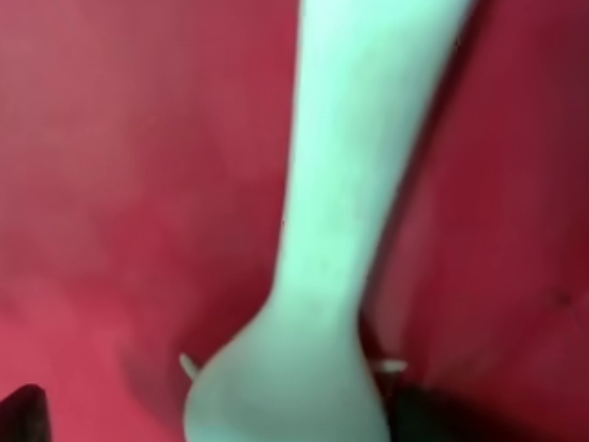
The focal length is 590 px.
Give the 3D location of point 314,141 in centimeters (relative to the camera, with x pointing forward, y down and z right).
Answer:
(6.8, -0.9, 0.2)

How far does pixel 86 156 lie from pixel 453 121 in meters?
0.047

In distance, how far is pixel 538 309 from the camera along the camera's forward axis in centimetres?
8.0

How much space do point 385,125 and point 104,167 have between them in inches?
1.50

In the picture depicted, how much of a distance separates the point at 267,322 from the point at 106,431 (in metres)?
0.056

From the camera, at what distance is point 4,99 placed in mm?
78

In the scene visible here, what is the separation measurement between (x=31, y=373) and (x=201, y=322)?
45 millimetres

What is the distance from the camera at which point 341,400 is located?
0.278ft

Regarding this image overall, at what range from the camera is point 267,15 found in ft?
0.218

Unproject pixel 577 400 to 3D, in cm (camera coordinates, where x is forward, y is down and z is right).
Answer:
(9.0, 2.5, 3.9)

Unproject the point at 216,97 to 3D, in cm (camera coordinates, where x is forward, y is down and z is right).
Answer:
(7.0, -1.5, -0.9)

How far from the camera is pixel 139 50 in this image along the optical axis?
0.070 meters

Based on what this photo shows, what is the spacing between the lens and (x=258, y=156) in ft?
0.240

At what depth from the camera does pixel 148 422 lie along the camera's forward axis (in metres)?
0.112

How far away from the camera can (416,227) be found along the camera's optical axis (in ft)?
0.246

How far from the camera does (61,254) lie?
0.297ft

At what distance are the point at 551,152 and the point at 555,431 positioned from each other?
1.81 inches

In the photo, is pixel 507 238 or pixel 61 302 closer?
pixel 507 238

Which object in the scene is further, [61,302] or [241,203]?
[61,302]

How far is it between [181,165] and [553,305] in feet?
0.166
